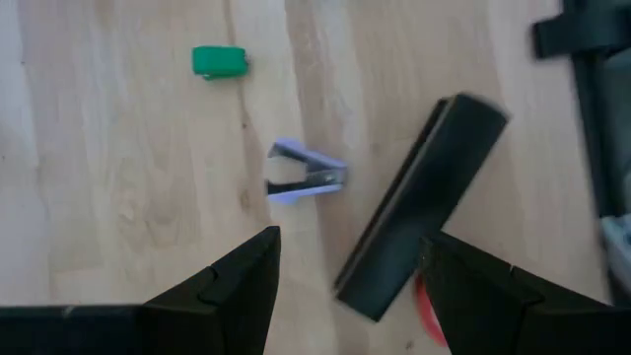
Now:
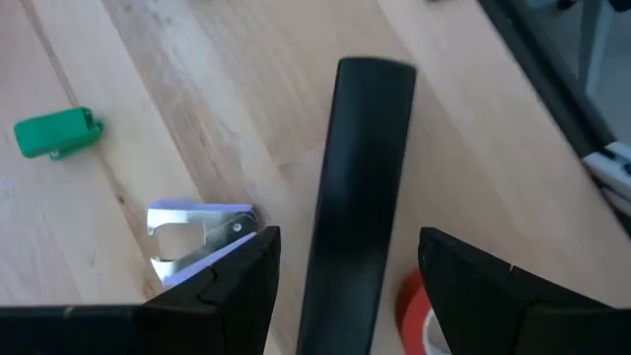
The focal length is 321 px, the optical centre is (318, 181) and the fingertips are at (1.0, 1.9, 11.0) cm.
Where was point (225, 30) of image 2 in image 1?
[368, 30]
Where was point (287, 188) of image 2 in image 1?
[372, 161]
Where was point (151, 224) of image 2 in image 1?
[270, 153]
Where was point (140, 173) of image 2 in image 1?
[265, 110]
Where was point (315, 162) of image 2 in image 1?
[401, 149]
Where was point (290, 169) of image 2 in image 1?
[380, 148]
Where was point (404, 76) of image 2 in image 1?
[496, 120]
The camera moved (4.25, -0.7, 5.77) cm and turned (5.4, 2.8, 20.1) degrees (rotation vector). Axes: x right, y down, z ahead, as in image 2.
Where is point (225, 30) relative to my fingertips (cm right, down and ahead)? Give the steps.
Match in image 1: (368, 30)
Lens distortion: small
Corrected for the turn = (368, 30) rotated by (-5.4, -2.8, -20.1) degrees = (303, 60)
Disparity in x = 303 - 225 = 78 px
Pixels from centre = 303 - 318 = -15 px
Depth = (focal length · move right - pixels from centre · move ahead) / disparity = (321 · 4.25 - (-15) · 5.77) / 78 = (1364.25 - (-86.55)) / 78 = 1450.8 / 78 = 18.6 cm
Right of the camera = (x - centre x) · depth / focal length = (225 - 318) · 18.6 / 321 = -5.4 cm
Down from the camera = (y - centre y) · depth / focal length = (30 - 181) · 18.6 / 321 = -8.7 cm
From the fingertips = (right, down, depth) - fingertips = (-5.4, -8.7, 18.6) - (1.0, 1.9, 11.0) = (-6.4, -10.6, 7.6) cm
Between the fingers? no
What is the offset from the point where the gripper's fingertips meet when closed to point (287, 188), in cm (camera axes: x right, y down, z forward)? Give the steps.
Match in image 1: (372, 161)
Lens distortion: small
Corrected for the turn = (372, 161) rotated by (-5.4, -2.8, -20.1) degrees = (351, 176)
Disparity in x = 351 - 287 = 64 px
Pixels from centre = 351 - 318 = 33 px
Depth = (focal length · move right - pixels from centre · move ahead) / disparity = (321 · 4.25 - 33 · 5.77) / 64 = (1364.25 - 190.41) / 64 = 1173.84 / 64 = 18.3 cm
Right of the camera = (x - centre x) · depth / focal length = (287 - 318) · 18.3 / 321 = -1.8 cm
Down from the camera = (y - centre y) · depth / focal length = (188 - 181) · 18.3 / 321 = 0.4 cm
From the fingertips = (right, down, depth) - fingertips = (-1.8, 0.4, 18.3) - (1.0, 1.9, 11.0) = (-2.8, -1.5, 7.3) cm
Between the fingers? no
